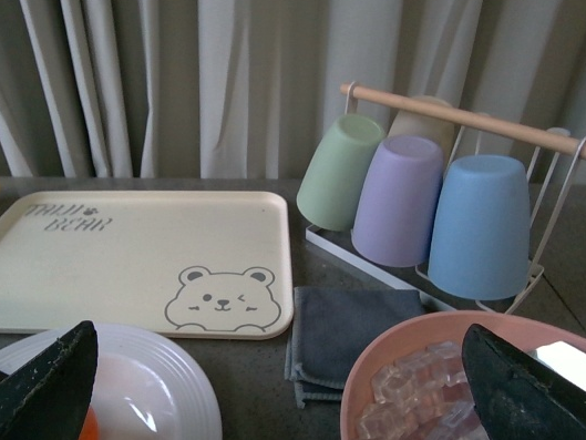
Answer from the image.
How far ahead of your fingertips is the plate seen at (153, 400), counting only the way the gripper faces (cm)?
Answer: 15.4cm in the pointing direction.
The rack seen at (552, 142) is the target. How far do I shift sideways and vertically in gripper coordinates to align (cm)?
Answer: You'd move 24.5cm to the right and 4.3cm down.
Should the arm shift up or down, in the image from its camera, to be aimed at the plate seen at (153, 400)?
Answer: Move down in the image.
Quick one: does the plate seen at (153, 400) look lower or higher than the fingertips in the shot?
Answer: The plate seen at (153, 400) is lower in the shot.
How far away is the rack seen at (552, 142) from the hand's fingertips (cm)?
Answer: I'd put it at 37.2cm.
